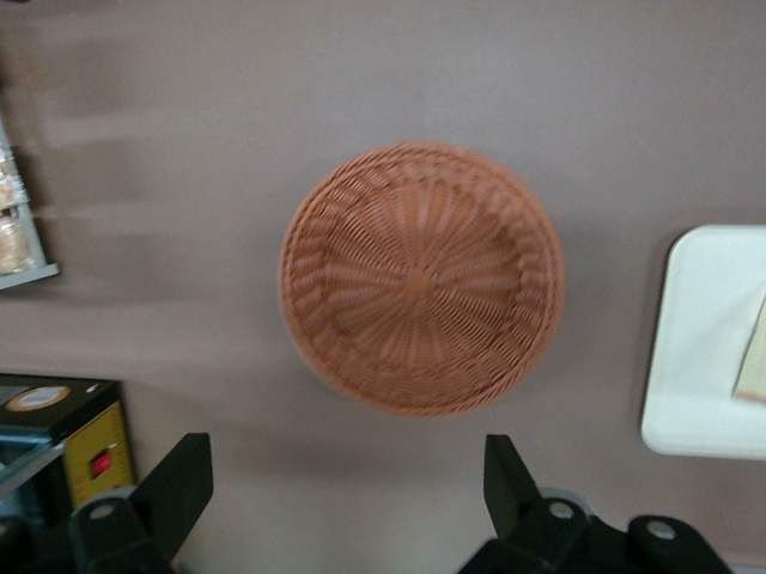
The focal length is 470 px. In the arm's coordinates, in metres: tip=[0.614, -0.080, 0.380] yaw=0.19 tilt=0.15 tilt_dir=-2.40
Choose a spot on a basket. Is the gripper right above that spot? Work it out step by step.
Basket: at (421, 279)
Where the gripper would land: (415, 261)
Offset right in the image ≈ 0.007 m
Offset up in the image ≈ -0.021 m
Image right, in the arm's axes = (cos(yaw), sin(yaw)) = (cos(0.19), sin(0.19)) = (0.982, 0.189)
Image up, in the arm's axes = (-sin(yaw), cos(yaw)) = (-0.189, 0.982)
Move = offset right × image right + offset up × image up = 0.007 × (0.982, 0.189) + (-0.021) × (-0.189, 0.982) = (0.011, -0.019) m
New position = tip + move = (0.614, -0.080) + (0.011, -0.019) = (0.625, -0.099) m
Distance to move = √(0.011² + (-0.019)²) = 0.022 m
Lined up (within 0.02 m)? 0.022 ≥ 0.02, so no
